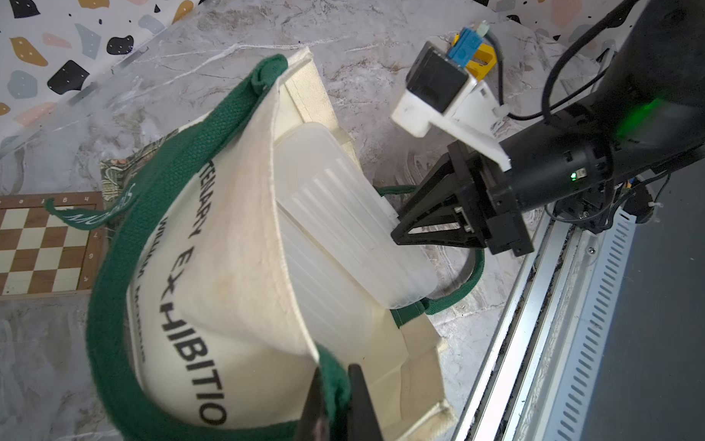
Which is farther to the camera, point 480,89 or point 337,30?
point 337,30

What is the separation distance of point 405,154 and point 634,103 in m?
0.283

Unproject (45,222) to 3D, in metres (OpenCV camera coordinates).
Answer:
(-0.374, 0.002, 0.300)

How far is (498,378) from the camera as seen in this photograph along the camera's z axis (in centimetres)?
32.5

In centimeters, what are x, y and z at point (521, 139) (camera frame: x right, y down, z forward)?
(13.2, -5.9, 21.1)

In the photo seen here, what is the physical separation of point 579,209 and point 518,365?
0.238 metres

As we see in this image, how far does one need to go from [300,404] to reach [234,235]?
0.070m

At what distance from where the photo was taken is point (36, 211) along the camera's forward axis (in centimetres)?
30.3

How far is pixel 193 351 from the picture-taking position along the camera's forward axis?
0.107 m

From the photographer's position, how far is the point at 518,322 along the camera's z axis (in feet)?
1.161

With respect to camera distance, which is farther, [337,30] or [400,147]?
[337,30]

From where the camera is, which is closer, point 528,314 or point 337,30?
point 528,314

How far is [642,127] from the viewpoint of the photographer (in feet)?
0.550

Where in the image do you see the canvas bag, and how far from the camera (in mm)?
(226, 248), 110 mm

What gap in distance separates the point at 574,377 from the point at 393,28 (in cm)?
62.0

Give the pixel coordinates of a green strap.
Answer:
(111,312)

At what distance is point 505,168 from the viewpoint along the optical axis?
0.629 feet

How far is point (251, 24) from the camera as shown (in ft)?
1.658

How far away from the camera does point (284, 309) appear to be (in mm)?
87
